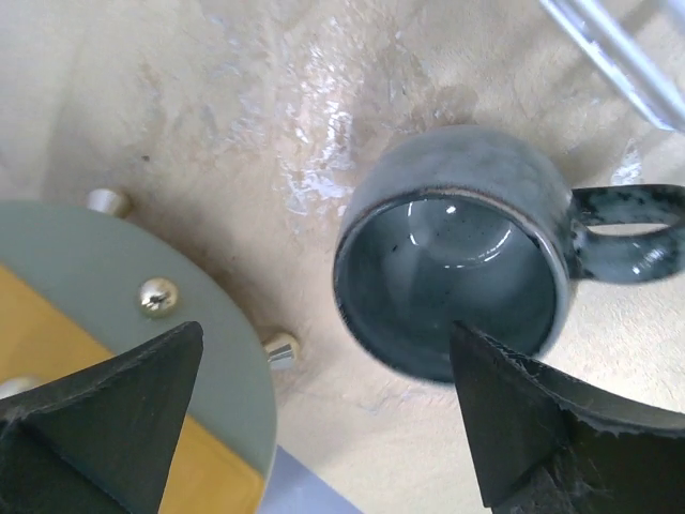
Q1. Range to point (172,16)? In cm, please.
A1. 22

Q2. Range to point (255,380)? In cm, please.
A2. 24

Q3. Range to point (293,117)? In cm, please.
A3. 22

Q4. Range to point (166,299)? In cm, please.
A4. 23

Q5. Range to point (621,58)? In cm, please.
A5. 17

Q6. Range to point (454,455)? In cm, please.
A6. 30

